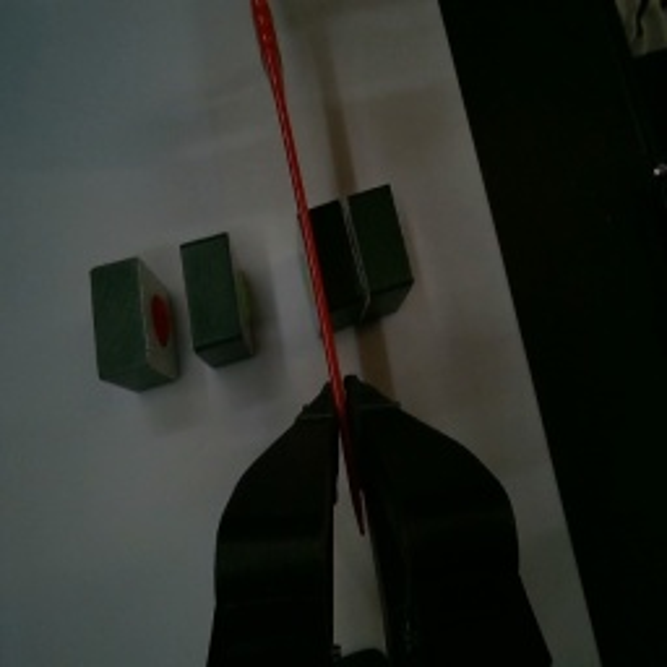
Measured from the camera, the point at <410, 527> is 3 inches away.
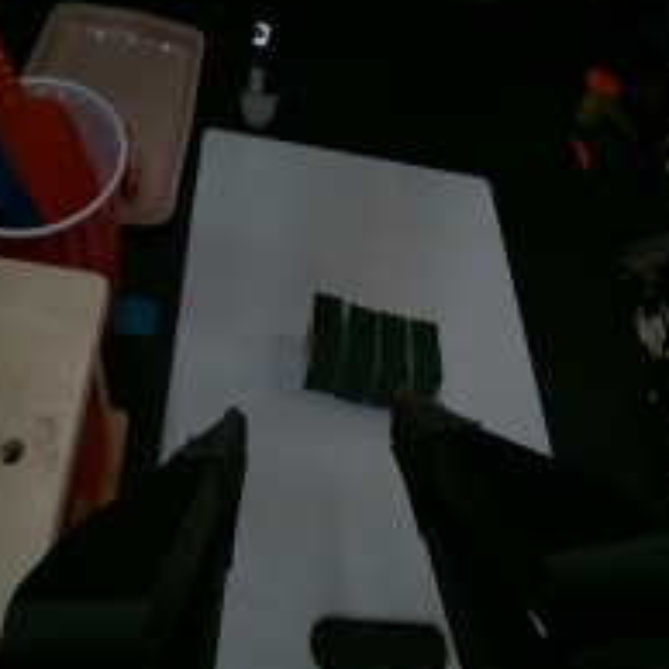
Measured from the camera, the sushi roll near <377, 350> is 14 inches away.
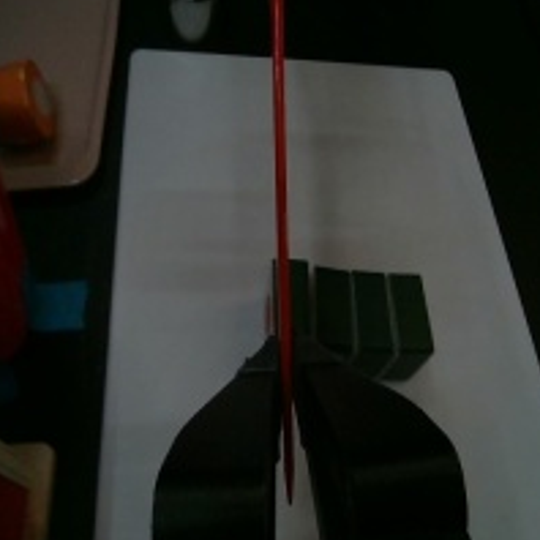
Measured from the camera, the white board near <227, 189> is 12 inches away.
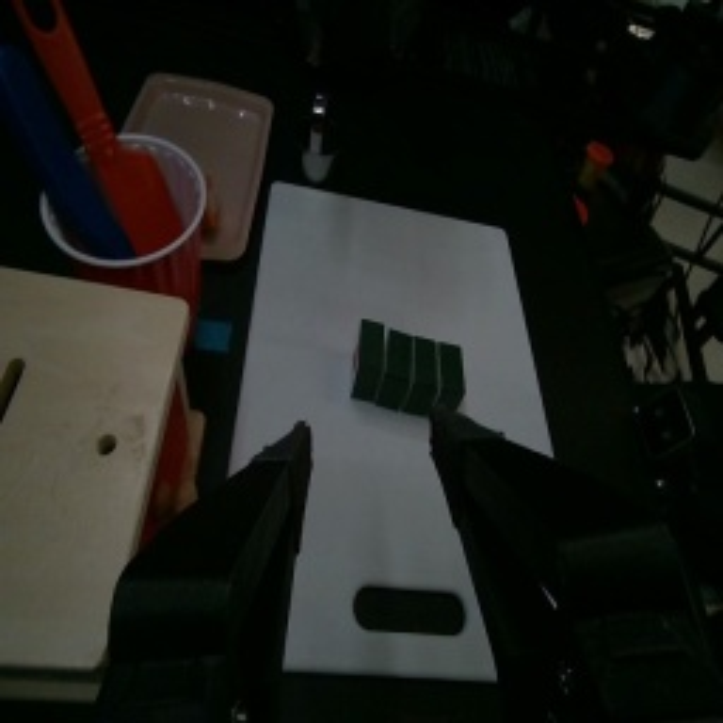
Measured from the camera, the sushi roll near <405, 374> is 14 inches away.
